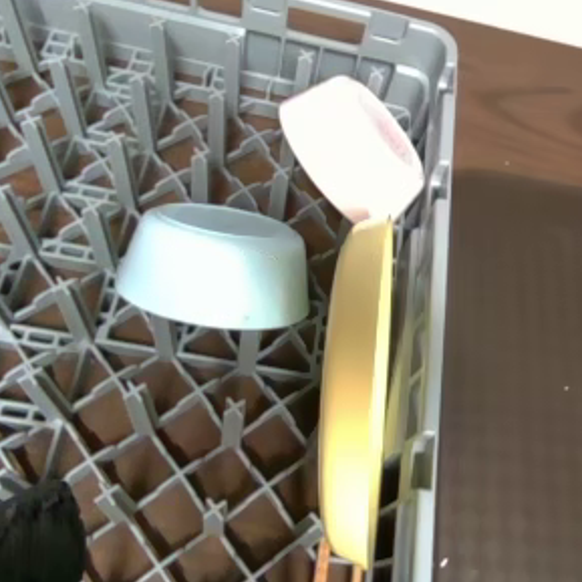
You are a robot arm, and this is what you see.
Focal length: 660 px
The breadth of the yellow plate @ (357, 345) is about 29 mm.
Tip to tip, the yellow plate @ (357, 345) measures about 152 mm.
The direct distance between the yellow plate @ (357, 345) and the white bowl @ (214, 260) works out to 118 mm.
